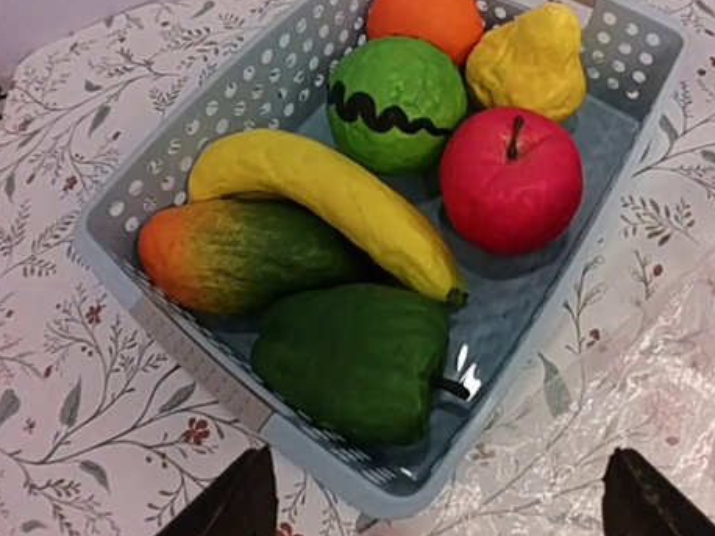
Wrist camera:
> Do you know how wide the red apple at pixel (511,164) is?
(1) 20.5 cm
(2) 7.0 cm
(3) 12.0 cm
(2) 7.0 cm
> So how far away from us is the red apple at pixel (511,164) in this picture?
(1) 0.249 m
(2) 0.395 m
(1) 0.249 m
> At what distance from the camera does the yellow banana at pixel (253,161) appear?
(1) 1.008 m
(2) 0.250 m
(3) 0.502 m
(2) 0.250 m
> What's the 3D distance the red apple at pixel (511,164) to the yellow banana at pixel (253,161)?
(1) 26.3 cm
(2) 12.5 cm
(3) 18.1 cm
(2) 12.5 cm
